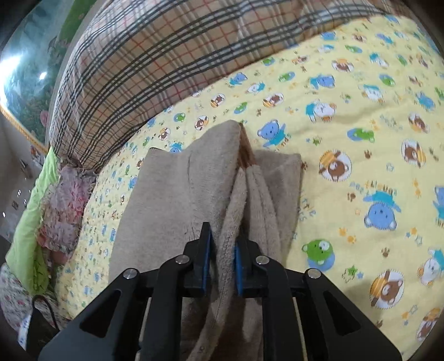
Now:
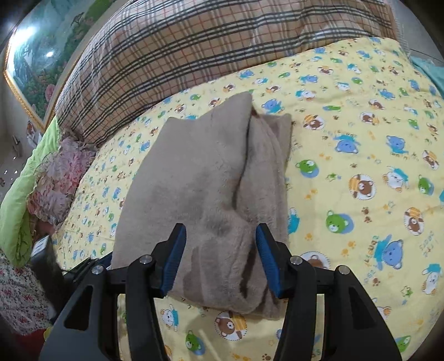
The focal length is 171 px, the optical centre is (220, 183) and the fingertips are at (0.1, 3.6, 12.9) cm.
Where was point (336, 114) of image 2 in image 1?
[368, 147]
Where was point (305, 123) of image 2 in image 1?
[321, 166]
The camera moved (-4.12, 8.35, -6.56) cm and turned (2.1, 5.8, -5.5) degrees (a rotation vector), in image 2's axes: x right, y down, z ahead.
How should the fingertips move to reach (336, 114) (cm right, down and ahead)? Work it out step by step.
Same point in image 1: (368, 147)
Lens distortion: too large to triangulate
Estimated depth ≈ 18.9 cm
Right of the camera ≈ 16.6 cm
Down from the camera ≈ -9.9 cm
Offset = (right, down, depth) - fingertips = (16.6, -9.9, 18.9) - (0.1, 3.6, 12.9) = (16.5, -13.5, 6.0) cm
Between the fingers? no
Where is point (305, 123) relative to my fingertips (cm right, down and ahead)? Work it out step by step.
Same point in image 1: (321, 166)
Lens distortion: too large to triangulate
Estimated depth ≈ 21.0 cm
Right of the camera ≈ 12.0 cm
Down from the camera ≈ -8.5 cm
Offset = (right, down, depth) - fingertips = (12.0, -8.5, 21.0) - (0.1, 3.6, 12.9) = (11.9, -12.1, 8.1) cm
Between the fingers? no
